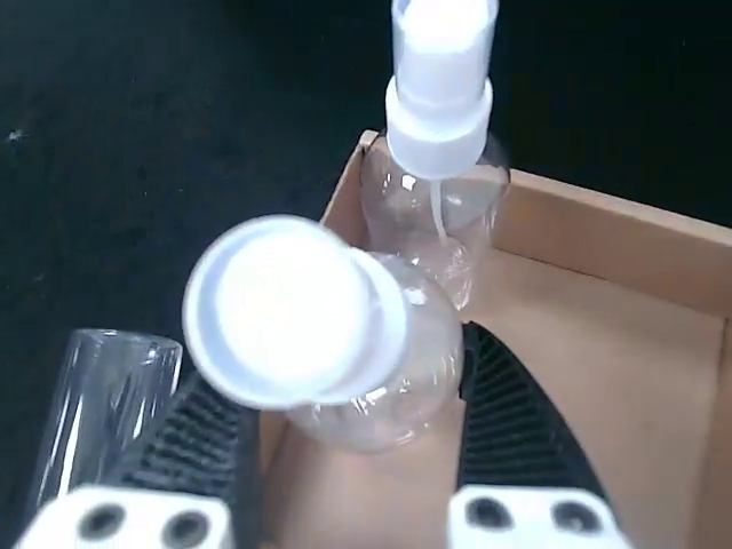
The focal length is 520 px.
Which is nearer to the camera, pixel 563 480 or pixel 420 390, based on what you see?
pixel 563 480

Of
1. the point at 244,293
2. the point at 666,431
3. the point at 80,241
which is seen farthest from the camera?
the point at 80,241

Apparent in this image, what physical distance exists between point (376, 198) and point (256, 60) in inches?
7.02

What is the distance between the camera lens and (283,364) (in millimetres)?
72

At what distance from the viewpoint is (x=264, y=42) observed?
11.45 inches

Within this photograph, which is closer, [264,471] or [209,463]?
[209,463]

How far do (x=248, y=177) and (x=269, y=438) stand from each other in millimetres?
129

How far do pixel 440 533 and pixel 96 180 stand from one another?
235mm

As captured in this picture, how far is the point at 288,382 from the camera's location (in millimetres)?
72

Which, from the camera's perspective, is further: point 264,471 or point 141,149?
point 141,149

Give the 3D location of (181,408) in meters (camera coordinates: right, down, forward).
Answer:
(-0.033, 0.026, 0.098)

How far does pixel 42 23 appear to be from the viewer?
0.32m

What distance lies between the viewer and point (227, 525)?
0.242 feet

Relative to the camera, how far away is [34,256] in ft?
0.86

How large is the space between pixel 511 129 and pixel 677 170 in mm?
75

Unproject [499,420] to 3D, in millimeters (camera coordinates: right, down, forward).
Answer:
(27, 29, 100)

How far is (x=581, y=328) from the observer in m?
0.21

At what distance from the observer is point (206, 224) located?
0.26m

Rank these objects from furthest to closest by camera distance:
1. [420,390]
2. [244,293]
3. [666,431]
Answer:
1. [666,431]
2. [420,390]
3. [244,293]

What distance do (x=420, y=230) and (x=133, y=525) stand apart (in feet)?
0.34

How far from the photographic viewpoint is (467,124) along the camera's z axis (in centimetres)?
12.1

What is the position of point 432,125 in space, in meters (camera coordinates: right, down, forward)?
(0.017, -0.034, 0.121)

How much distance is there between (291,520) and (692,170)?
8.89 inches
